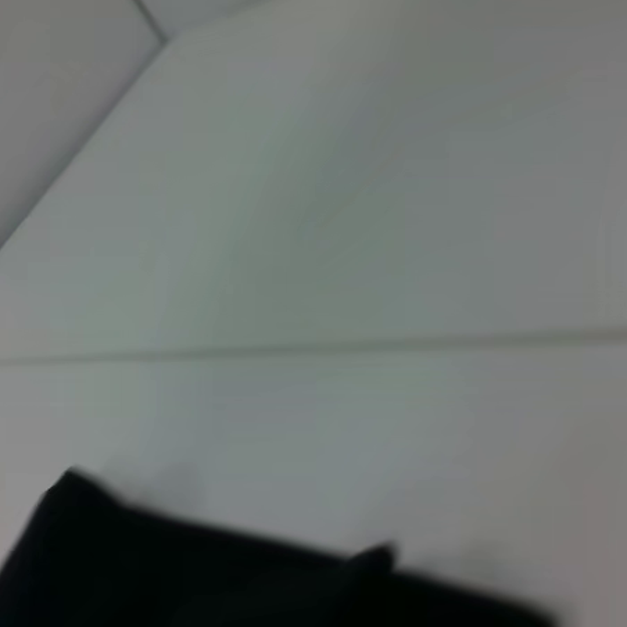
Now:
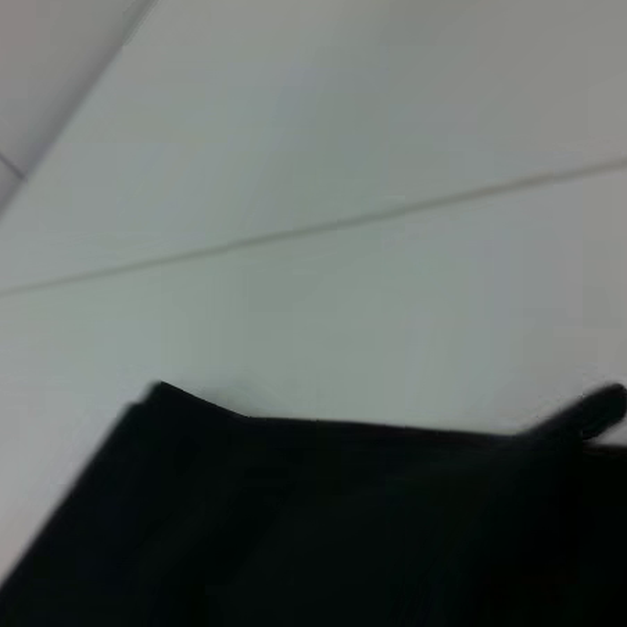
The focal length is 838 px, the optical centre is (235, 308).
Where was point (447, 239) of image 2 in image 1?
[366, 385]
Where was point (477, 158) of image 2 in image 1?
[398, 313]
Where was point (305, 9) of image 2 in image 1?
[271, 128]
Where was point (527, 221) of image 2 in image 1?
[430, 381]
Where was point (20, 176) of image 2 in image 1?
out of view
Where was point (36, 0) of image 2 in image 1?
[26, 81]
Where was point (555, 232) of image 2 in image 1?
[451, 396]
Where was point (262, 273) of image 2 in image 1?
[209, 388]
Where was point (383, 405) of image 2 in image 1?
[298, 534]
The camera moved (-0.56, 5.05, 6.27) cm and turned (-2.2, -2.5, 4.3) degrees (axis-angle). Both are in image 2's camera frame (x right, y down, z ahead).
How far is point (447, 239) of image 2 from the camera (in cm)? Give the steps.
Match in image 1: (366, 385)
Lens distortion: small
Without the rotation = (366, 385) rotated by (2.2, 2.5, -4.3) degrees = (408, 342)
Shift in y = 342 - 239 = 103 px
Pixels from centre = 342 - 308 = 34 px
Depth = (focal length * move down - pixels from centre * move ahead) / shift = (838 * 5.05 - 34 * 6.27) / 103 = (4231.9 - 213.18) / 103 = 4018.72 / 103 = 39.0 cm
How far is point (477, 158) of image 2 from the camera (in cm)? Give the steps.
Match in image 1: (398, 313)
Lens distortion: small
Without the rotation = (398, 313) rotated by (2.2, 2.5, -4.3) degrees = (435, 267)
Shift in y = 267 - 158 = 109 px
Pixels from centre = 267 - 308 = -41 px
Depth = (focal length * move down - pixels from centre * move ahead) / shift = (838 * 5.05 - (-41) * 6.27) / 109 = (4231.9 - (-257.07)) / 109 = 4488.97 / 109 = 41.2 cm
